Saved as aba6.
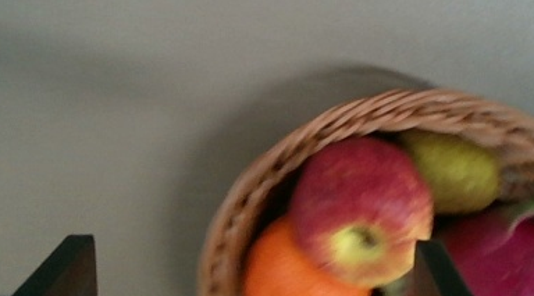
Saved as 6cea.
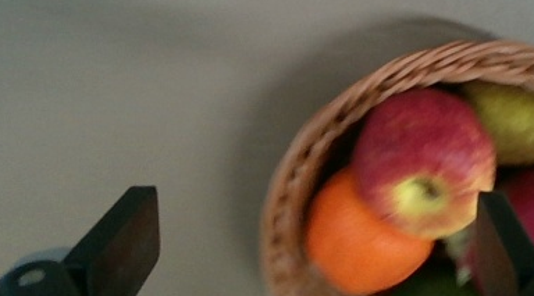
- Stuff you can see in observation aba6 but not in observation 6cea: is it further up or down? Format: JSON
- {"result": "up"}
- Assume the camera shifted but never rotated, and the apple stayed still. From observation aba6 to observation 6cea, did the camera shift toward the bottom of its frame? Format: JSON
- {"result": "yes"}
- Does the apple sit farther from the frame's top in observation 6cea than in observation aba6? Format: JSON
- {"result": "no"}
